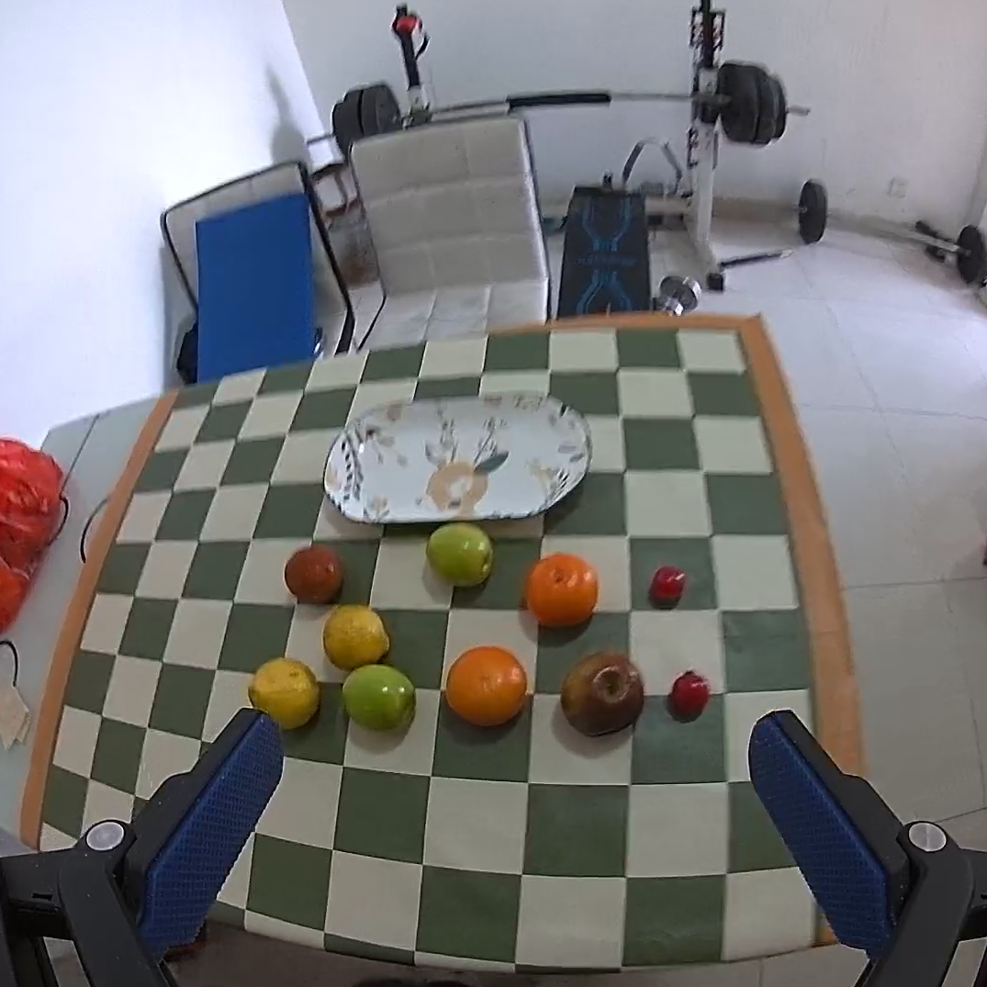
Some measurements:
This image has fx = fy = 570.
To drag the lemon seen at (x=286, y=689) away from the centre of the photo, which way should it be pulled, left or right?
Left
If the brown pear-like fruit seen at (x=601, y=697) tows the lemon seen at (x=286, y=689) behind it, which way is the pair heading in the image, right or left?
Right
